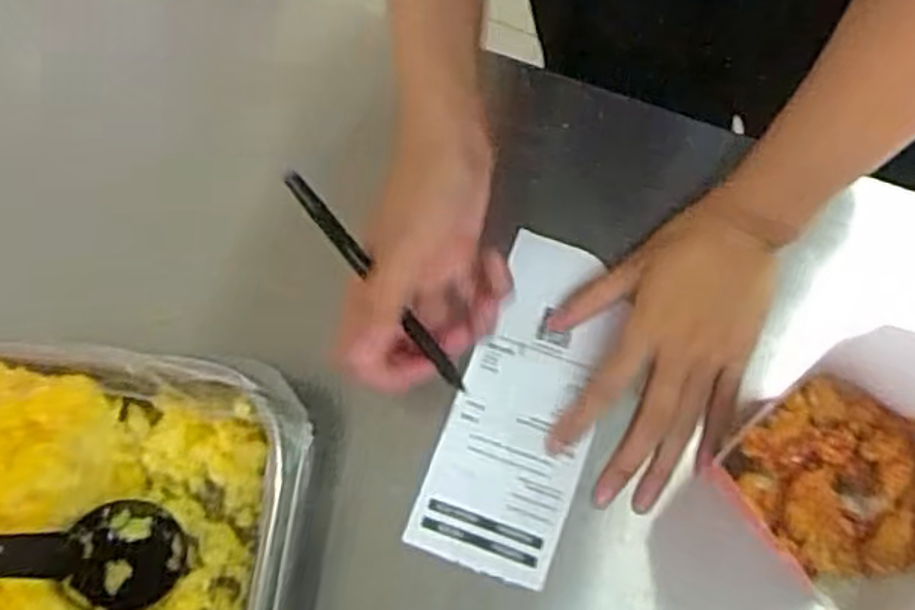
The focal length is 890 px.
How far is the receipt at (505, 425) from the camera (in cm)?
49.4
